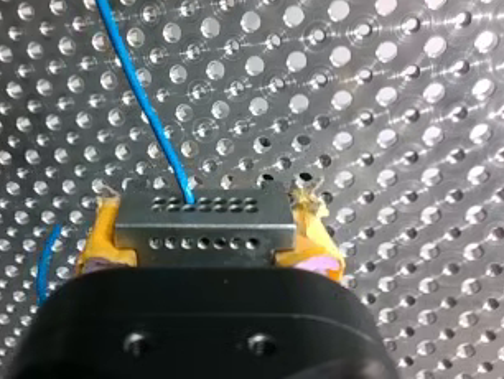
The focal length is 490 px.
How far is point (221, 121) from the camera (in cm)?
27.7
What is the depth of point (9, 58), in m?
0.300
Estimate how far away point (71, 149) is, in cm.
30.9
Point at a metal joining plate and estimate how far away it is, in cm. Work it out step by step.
Pixel: (226, 231)
Endpoints: (116, 225), (294, 225)
Apparent size = 294 - 116 = 178 px
True size ≈ 4.4 cm
Distance = focal length × true size / apparent size = 490 × 4.4 / 178 = 12.1 cm
